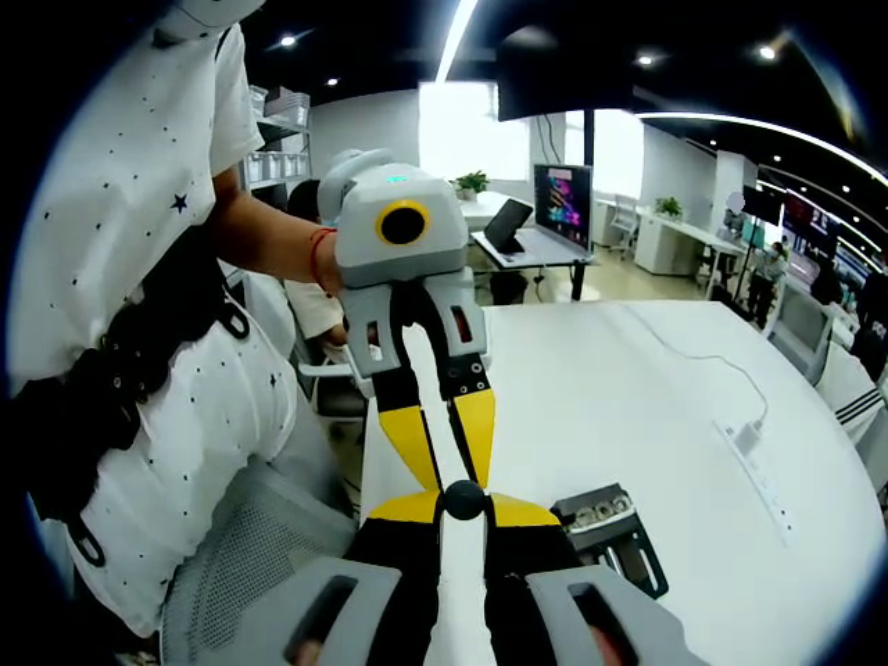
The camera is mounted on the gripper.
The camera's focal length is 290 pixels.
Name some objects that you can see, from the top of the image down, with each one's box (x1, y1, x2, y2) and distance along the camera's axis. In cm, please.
1. black monitor: [534, 165, 592, 251], 71.9 cm
2. green potted plant: [454, 171, 490, 201], 269.9 cm
3. white desk: [459, 191, 518, 232], 193.3 cm
4. white desk: [591, 194, 623, 247], 352.4 cm
5. gray mesh chair: [610, 196, 640, 259], 331.3 cm
6. green potted plant: [655, 197, 683, 219], 276.9 cm
7. black laptop: [484, 198, 533, 254], 77.7 cm
8. white desk: [635, 210, 744, 300], 279.8 cm

